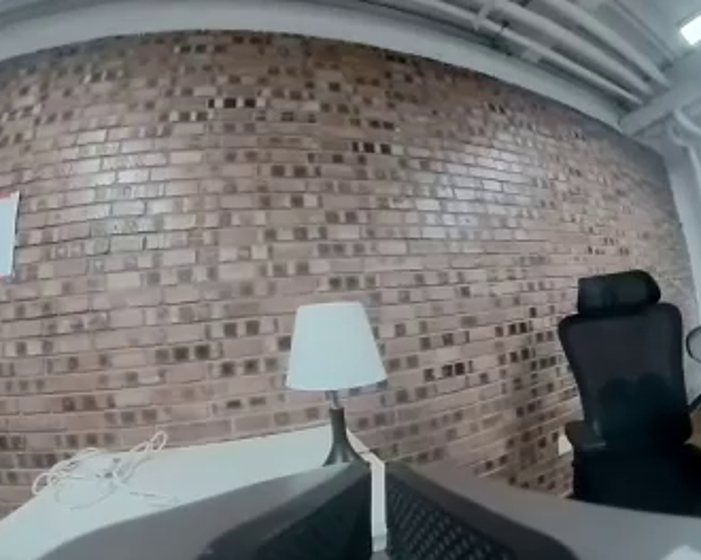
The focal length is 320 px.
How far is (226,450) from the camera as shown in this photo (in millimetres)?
812

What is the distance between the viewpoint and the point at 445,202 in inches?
50.74

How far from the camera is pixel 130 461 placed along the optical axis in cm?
68.9

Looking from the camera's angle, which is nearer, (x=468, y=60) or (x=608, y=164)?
(x=468, y=60)

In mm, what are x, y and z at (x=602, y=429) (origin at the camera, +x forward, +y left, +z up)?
(903, -935, -546)

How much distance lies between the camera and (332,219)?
1.14 meters

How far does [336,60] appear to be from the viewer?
4.224ft

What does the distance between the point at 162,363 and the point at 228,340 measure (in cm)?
22.1

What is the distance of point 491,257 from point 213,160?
45.87 inches

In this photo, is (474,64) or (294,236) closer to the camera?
(294,236)

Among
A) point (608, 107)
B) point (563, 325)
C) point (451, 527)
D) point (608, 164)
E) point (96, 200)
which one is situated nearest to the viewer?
point (451, 527)

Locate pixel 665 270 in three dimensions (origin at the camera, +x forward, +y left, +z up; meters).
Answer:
(1.811, -2.412, 0.129)

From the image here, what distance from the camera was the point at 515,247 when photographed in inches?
53.41

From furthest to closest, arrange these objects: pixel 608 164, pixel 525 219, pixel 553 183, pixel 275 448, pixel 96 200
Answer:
1. pixel 608 164
2. pixel 553 183
3. pixel 525 219
4. pixel 96 200
5. pixel 275 448

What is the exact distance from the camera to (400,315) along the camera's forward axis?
1.14m

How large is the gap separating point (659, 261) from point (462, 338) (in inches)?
79.23

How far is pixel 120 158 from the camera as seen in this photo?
38.18 inches

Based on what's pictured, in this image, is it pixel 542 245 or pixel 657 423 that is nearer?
pixel 657 423

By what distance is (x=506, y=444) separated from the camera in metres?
1.15

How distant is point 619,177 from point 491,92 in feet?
3.96

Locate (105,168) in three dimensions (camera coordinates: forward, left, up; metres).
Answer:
(0.949, 0.853, 0.401)

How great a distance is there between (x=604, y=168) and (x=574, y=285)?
1027 millimetres

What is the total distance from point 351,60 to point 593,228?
1.60 m
